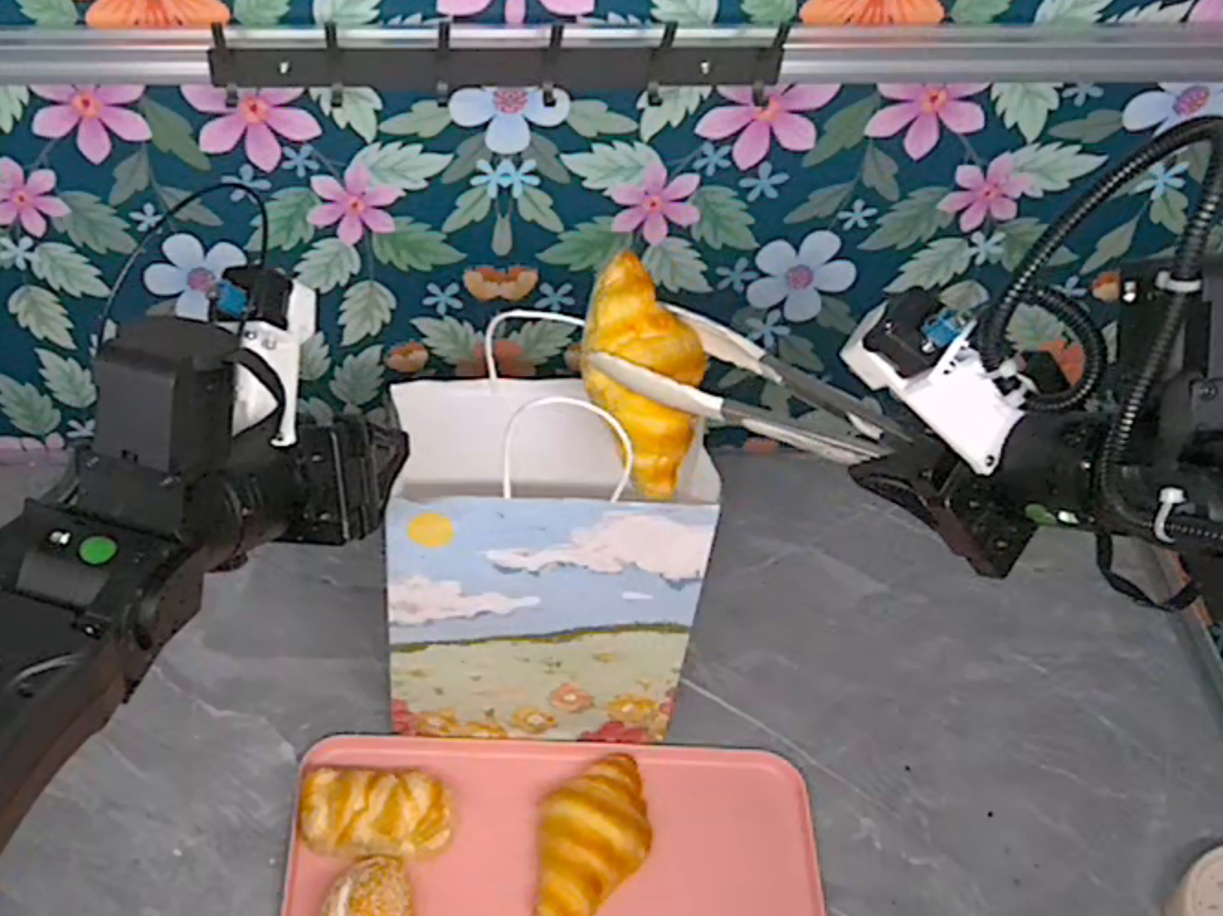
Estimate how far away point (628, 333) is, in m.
0.803
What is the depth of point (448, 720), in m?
1.022
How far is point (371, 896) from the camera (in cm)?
90.3
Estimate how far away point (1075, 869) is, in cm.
97.4
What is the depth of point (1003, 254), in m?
1.099
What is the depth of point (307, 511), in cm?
71.9
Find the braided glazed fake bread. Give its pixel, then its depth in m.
(353, 810), 0.960 m
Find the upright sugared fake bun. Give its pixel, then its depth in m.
(368, 898), 0.902 m
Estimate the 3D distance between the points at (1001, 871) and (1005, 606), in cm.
24.9
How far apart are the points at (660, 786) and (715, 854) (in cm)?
6.5
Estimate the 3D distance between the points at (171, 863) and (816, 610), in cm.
56.8
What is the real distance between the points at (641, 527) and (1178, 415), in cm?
34.5
